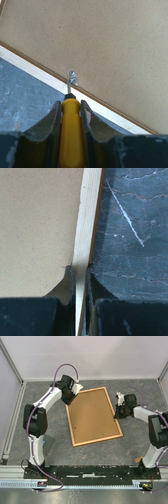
How far from the camera would you say the small metal clip at pixel (x=72, y=78) is in meters?
Looks like 0.203 m.
If I'm looking through this camera, how far away is the yellow-handled screwdriver at pixel (x=71, y=133) in meters?
About 0.095 m from the camera.
How far away does the point at (x=123, y=53) sit from the point where this was shot in meters?
It's roughly 0.185 m from the lens.
